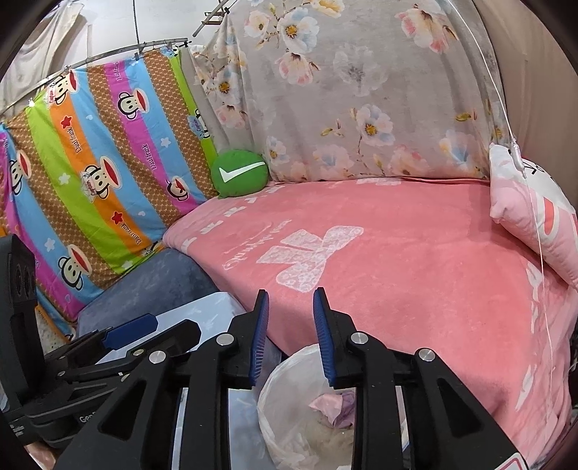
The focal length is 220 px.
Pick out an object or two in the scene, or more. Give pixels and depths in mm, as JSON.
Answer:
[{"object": "bin", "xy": [285, 394], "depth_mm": 349}]

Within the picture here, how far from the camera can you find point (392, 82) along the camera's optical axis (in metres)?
0.567

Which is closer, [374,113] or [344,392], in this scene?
[344,392]

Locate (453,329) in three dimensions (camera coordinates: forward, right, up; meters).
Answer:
(0.272, 0.265, -0.140)

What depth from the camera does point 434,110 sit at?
0.541 meters

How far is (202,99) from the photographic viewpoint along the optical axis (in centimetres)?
106.3

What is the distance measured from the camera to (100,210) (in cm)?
78.5

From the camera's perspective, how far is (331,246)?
58.2 cm

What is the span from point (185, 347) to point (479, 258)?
0.527 meters

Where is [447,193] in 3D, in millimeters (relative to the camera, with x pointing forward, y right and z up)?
(599, 522, 163)

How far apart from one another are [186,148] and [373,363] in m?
1.356

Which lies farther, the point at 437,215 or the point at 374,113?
the point at 374,113

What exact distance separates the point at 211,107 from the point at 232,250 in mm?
953

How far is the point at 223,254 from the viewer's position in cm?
71.0

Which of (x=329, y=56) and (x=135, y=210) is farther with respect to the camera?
(x=135, y=210)

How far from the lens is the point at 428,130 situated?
1.968ft

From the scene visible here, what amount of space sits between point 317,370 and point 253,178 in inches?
44.06

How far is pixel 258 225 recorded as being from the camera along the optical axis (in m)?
0.840
